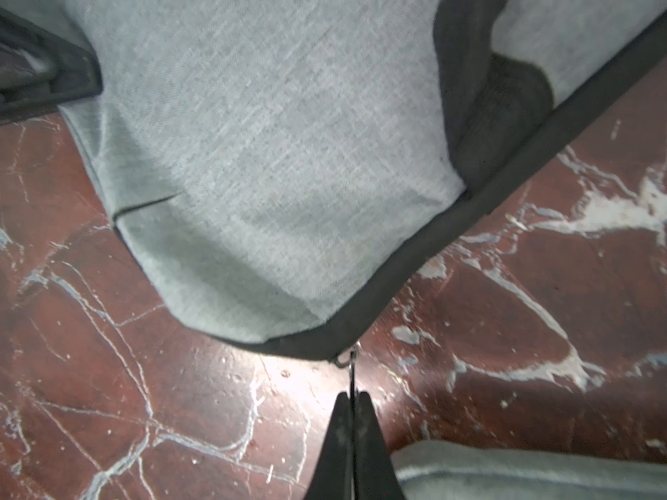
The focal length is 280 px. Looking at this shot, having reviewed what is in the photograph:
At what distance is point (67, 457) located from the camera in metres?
0.170

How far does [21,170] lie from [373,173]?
0.201 meters

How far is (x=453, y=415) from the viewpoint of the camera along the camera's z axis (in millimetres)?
128

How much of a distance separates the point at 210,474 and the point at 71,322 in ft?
0.360

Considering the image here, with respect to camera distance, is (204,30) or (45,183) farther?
(45,183)

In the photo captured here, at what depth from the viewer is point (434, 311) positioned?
12.8 cm

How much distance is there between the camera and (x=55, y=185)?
16.6 centimetres

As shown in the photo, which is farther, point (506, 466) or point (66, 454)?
point (66, 454)

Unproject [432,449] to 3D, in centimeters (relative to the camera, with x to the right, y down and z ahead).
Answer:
(4.2, 8.0, 11.8)

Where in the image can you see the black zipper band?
[457,226]

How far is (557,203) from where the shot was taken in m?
0.117

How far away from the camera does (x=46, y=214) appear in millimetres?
168

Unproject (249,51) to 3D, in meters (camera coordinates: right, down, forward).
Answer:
(-0.032, -0.071, 0.110)

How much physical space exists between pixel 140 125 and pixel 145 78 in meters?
0.018

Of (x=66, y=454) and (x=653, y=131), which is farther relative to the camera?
(x=66, y=454)

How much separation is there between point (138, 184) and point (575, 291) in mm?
196

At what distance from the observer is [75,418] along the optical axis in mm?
168

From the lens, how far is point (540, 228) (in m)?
0.118
